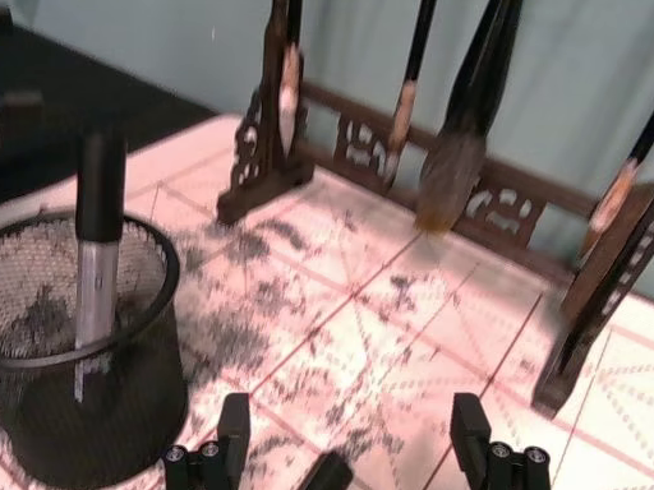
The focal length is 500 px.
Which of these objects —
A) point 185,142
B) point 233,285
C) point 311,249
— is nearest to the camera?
point 233,285

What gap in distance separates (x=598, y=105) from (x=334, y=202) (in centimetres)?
20.5

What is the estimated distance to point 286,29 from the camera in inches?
12.28

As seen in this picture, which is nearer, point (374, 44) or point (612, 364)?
point (612, 364)

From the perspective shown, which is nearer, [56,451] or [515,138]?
[56,451]

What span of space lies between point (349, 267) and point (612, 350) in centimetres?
18.1

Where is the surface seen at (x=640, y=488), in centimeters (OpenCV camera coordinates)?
(15.8, 12.2, 24.9)

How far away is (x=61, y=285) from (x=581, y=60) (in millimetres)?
341

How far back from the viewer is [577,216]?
26.4 cm

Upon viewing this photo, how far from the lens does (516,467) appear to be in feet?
0.439

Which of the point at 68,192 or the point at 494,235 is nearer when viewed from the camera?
the point at 494,235

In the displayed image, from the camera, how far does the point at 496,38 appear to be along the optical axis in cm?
23.6

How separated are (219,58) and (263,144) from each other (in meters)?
0.192

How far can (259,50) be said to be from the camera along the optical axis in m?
0.482

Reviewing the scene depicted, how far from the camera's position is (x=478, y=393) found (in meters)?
0.285

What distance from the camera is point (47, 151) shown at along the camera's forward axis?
44.1 centimetres

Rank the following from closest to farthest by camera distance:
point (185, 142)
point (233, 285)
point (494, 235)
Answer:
point (494, 235) < point (233, 285) < point (185, 142)

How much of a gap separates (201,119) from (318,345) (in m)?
0.313

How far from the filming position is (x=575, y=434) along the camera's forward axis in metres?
0.271

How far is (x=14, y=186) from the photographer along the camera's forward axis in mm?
397

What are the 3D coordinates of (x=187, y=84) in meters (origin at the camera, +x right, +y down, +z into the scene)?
(-0.155, -0.178, 0.557)

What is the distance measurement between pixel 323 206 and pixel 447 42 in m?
0.156

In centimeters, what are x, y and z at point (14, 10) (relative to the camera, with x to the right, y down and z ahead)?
(-43.0, -32.3, 68.9)
